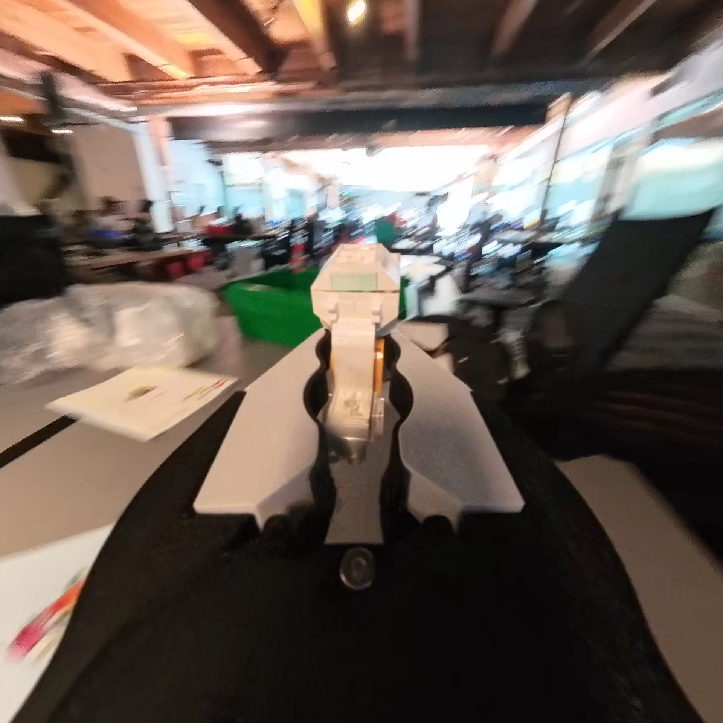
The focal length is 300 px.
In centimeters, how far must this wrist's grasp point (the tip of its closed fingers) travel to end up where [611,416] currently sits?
34.5

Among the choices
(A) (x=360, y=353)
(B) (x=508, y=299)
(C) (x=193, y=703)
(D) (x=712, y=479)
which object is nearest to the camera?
(C) (x=193, y=703)

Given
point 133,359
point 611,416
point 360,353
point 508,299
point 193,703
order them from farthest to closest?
point 508,299, point 133,359, point 611,416, point 360,353, point 193,703

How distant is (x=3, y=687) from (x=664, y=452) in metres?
0.50

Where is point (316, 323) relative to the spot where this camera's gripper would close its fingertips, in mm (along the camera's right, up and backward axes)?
(-73, 46, -333)

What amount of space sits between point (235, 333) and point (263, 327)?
91 mm

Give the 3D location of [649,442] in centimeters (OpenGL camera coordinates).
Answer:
(29.9, -8.4, -31.5)

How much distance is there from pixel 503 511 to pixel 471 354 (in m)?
0.24

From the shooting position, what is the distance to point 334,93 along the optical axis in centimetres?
488.3

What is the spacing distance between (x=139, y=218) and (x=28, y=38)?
11.805 ft

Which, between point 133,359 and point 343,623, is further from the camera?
point 133,359

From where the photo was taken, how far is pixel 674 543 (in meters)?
0.22

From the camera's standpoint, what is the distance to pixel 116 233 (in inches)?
159.89

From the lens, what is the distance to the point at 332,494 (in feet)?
0.84

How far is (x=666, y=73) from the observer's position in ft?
14.49

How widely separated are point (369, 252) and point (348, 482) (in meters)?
0.21

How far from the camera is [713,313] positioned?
3.43m

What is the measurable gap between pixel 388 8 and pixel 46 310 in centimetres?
576.8

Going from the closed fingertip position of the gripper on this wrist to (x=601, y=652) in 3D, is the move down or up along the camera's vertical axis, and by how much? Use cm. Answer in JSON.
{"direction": "down", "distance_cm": 5.5}

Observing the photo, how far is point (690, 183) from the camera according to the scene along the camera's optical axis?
4.05m

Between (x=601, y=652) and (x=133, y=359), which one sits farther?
(x=133, y=359)

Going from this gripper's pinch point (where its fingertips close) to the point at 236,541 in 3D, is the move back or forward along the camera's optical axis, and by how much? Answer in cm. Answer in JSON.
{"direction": "back", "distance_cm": 9.5}

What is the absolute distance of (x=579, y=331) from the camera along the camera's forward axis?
0.85m

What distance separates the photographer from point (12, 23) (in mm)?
3693

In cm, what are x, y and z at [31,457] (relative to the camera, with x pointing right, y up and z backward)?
(-31.7, -9.2, -29.1)

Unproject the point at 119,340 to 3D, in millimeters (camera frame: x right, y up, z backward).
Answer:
(-346, 30, -434)

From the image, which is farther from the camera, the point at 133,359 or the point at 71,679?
the point at 133,359
